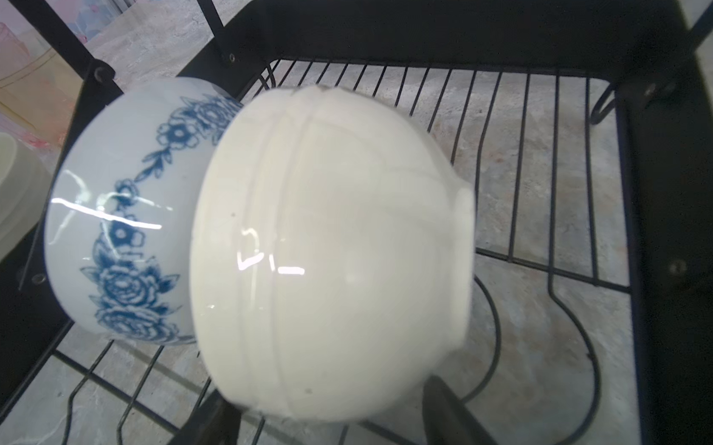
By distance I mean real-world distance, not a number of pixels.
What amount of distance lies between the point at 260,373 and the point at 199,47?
43.8cm

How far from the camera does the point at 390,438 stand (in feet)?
0.447

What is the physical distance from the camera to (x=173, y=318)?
0.092m

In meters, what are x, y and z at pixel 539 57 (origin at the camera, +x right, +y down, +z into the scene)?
(0.127, -0.108, 0.214)

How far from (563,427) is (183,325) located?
0.166 m

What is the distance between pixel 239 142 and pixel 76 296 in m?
0.074

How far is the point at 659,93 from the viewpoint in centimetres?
16.0

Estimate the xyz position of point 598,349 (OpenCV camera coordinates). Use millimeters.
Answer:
(116, 58, 148)

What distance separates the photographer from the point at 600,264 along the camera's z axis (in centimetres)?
16.6

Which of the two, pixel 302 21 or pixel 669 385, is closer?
pixel 669 385

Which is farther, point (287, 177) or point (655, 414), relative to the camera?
point (655, 414)

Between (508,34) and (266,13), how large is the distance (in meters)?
0.194

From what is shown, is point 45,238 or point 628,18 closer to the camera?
point 45,238

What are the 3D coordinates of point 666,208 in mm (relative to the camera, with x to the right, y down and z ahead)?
(132, -5, 135)

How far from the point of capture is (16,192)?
0.610 ft

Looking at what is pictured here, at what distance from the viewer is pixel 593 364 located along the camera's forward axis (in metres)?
0.144

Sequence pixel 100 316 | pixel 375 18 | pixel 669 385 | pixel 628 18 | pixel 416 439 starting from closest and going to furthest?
pixel 100 316 → pixel 669 385 → pixel 416 439 → pixel 628 18 → pixel 375 18

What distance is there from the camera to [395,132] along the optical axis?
7.8cm

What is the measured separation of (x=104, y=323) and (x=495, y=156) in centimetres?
22.9

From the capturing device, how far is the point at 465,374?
147 mm

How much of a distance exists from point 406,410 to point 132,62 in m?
0.506

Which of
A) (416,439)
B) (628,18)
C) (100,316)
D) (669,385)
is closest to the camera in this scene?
(100,316)

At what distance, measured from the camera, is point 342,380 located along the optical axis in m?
0.068
